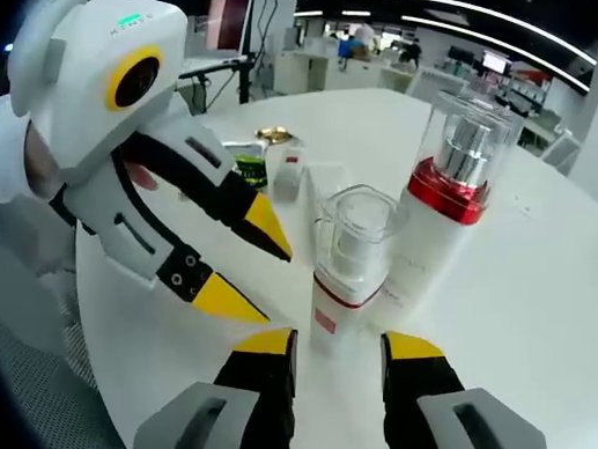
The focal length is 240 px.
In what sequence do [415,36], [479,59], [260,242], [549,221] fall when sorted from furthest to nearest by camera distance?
[415,36] → [479,59] → [549,221] → [260,242]

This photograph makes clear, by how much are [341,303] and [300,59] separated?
152.92 inches

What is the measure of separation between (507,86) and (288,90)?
182.20 inches

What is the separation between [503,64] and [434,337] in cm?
566.1

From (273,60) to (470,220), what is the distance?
13.885ft

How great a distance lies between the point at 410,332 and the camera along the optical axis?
0.169 m

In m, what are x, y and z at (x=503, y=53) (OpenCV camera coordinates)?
(4.124, -3.719, 2.831)

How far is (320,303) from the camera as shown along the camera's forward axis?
0.384 ft

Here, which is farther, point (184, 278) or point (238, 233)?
point (238, 233)

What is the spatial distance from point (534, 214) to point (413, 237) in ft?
1.364

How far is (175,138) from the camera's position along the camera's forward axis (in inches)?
4.77

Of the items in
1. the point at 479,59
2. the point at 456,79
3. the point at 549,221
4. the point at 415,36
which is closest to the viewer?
the point at 549,221

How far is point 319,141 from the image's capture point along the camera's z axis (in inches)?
16.80

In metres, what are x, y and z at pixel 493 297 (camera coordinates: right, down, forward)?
(0.193, 0.078, 0.183)

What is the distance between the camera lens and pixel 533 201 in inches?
12.75

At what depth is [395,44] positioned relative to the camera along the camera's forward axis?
153.28 inches

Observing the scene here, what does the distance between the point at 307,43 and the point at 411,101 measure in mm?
2960

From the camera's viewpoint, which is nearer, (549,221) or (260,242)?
(260,242)

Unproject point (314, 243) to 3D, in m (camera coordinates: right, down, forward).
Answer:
(0.015, 0.019, 0.241)

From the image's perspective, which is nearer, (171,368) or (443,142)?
(443,142)

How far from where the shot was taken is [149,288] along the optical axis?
0.194 metres

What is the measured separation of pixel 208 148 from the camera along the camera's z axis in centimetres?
13.7

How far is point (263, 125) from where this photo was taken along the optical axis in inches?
19.01
